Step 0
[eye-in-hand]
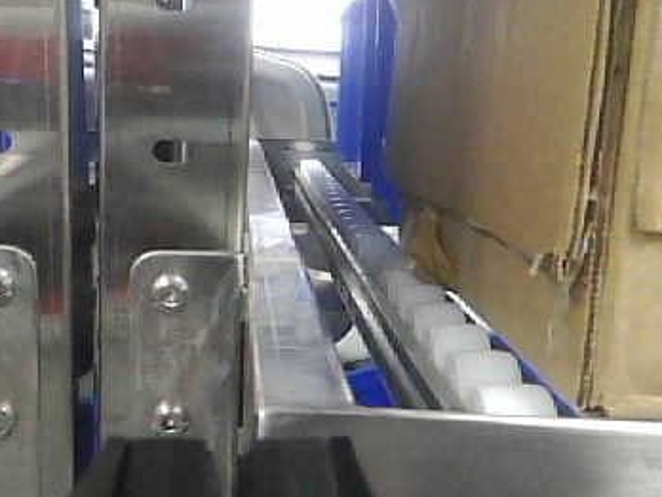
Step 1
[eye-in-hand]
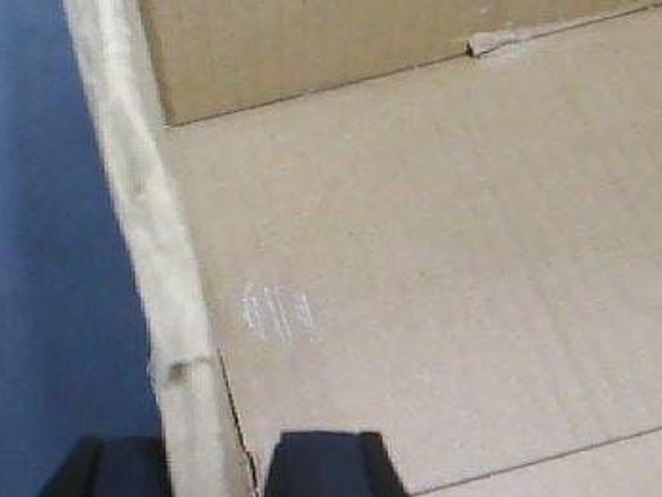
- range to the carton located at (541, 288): 0.32 m
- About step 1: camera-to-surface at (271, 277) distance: 0.31 m
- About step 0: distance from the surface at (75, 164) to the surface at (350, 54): 0.60 m
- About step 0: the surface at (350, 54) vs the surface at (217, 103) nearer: the surface at (217, 103)
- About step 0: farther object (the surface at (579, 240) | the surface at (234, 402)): the surface at (234, 402)
